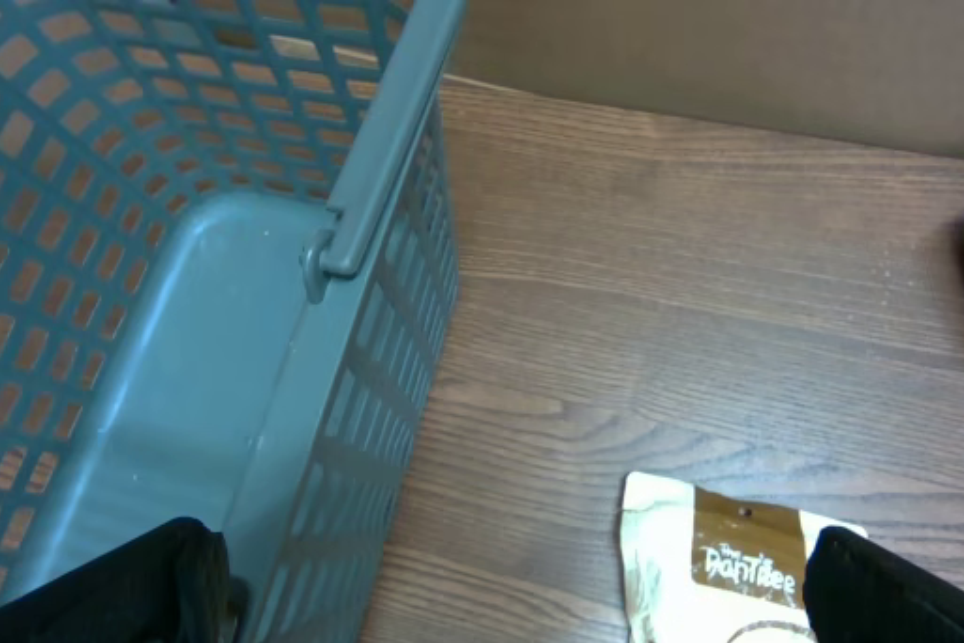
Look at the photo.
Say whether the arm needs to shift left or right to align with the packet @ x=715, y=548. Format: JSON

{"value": "right"}

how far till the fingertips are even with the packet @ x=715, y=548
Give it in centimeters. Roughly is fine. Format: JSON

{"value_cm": 21}

